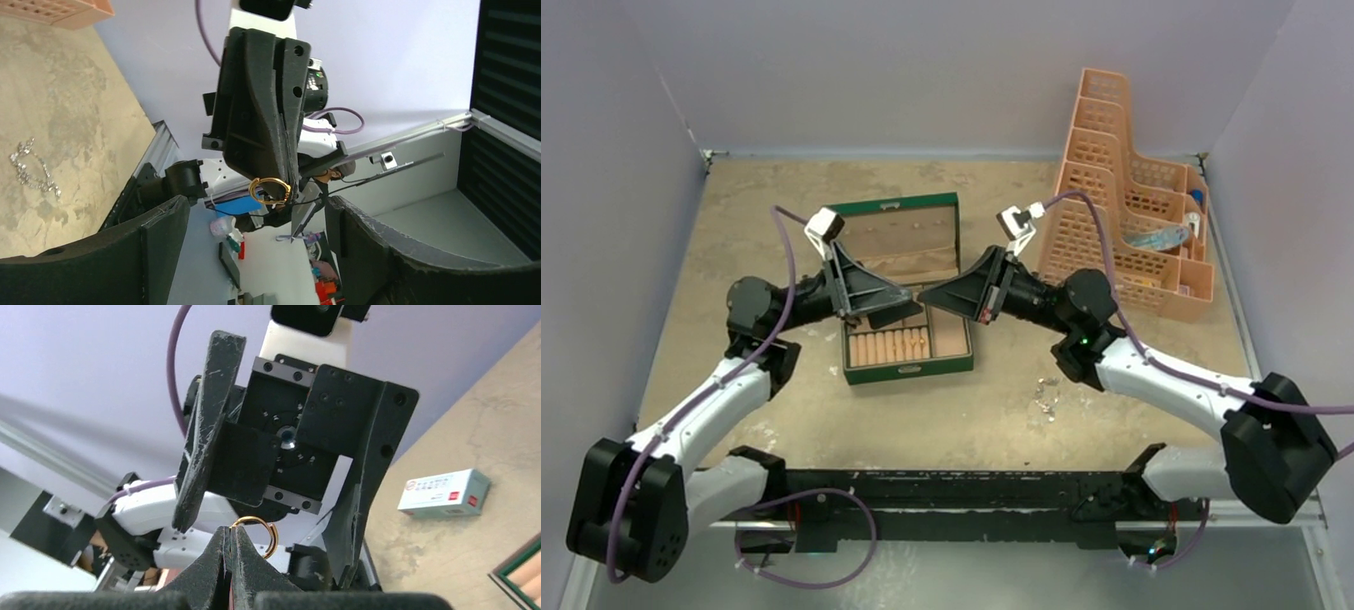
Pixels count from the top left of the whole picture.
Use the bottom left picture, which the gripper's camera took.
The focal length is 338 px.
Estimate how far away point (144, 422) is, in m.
0.709
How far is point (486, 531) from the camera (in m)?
0.409
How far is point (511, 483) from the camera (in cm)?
41.2
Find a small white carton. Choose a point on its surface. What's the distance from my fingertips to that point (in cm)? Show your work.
Where the fingertips would meet: at (230, 530), depth: about 15.0 cm
Small white carton: at (442, 494), depth: about 45.9 cm
Forward = object depth - fingertip depth = 45.9 - 15.0 = 30.9 cm
Right of the fingertips: about 28.7 cm
Down from the fingertips: about -1.9 cm
Straight-line distance = sqrt(forward^2 + right^2 + down^2) = sqrt(30.9^2 + 28.7^2 + (-1.9)^2) = 42.2 cm
